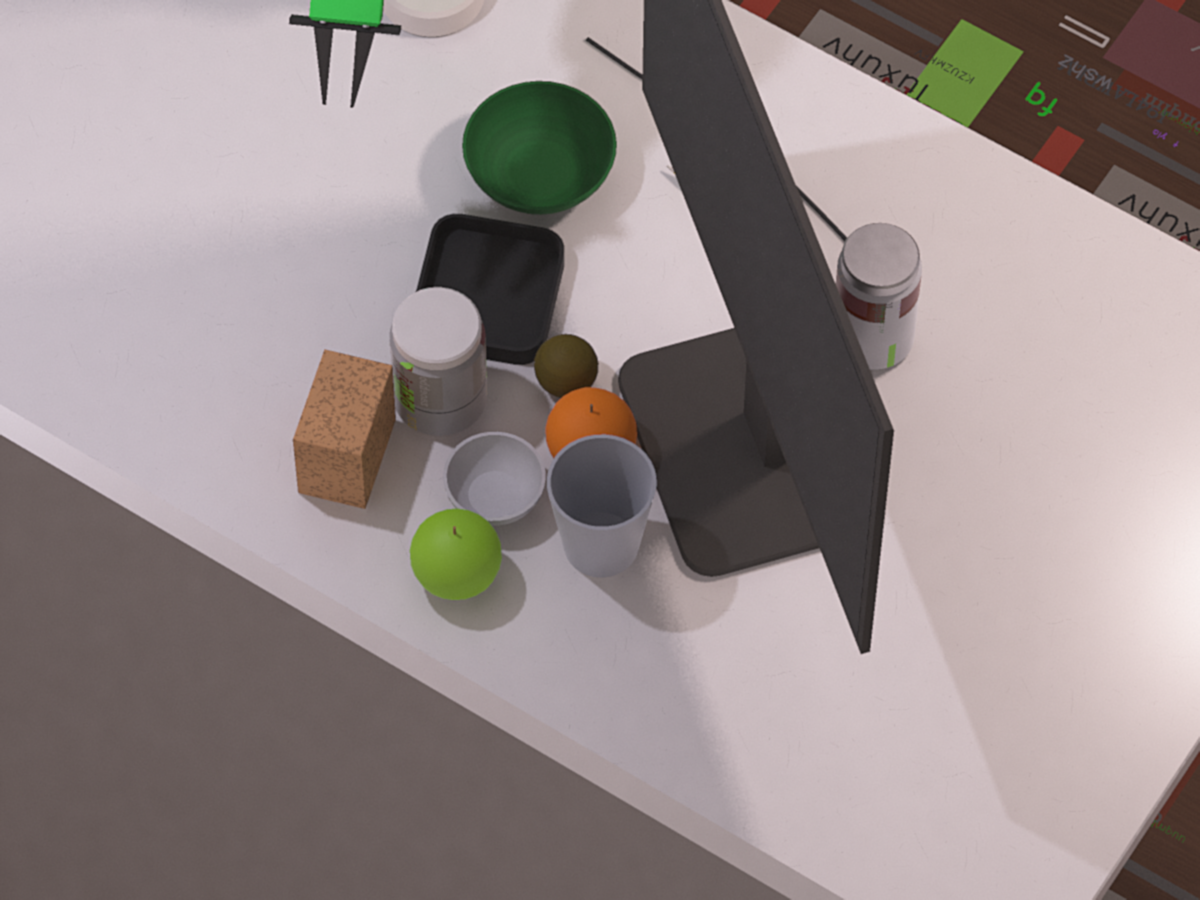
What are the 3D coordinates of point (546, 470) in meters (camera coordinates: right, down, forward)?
(-0.044, 0.017, 4.117)

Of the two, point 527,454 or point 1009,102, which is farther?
point 1009,102

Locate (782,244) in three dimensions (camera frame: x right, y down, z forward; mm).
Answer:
(138, -155, 3746)

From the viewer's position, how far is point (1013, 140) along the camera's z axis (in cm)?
521.2

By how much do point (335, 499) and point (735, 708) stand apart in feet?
1.246

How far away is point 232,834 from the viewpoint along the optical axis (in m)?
3.931

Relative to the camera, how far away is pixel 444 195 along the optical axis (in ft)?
13.951

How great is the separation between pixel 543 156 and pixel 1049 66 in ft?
3.717

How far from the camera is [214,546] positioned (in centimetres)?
352.2

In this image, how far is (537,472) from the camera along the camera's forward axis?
408.9 cm

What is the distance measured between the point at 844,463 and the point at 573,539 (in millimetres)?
345

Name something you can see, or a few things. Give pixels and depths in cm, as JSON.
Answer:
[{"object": "jar", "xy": [438, 361], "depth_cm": 403.0}]

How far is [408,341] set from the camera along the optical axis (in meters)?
4.038

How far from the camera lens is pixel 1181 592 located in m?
4.061

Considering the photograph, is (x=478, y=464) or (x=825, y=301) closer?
(x=825, y=301)

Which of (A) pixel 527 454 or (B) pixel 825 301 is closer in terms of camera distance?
(B) pixel 825 301

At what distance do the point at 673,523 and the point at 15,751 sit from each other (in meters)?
0.574

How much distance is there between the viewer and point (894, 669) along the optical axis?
4.025 metres
